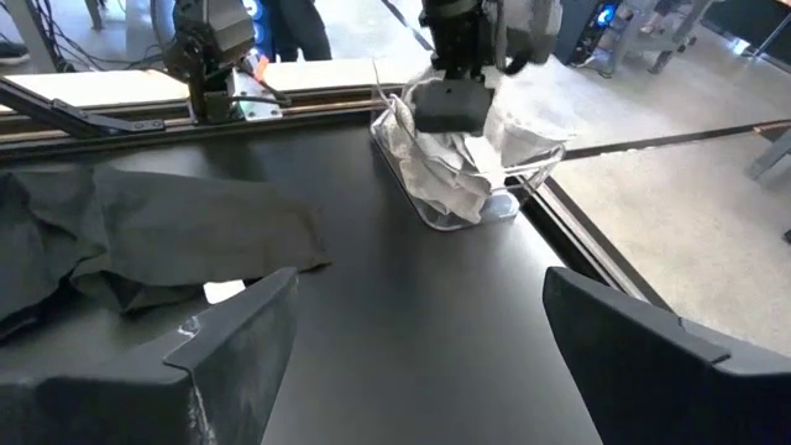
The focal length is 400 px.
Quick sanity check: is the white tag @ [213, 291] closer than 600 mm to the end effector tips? yep
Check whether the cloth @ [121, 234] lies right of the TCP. nope
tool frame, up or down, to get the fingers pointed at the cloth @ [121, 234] Shift down.
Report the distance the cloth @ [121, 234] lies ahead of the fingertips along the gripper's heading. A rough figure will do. 22 cm along the approach axis.
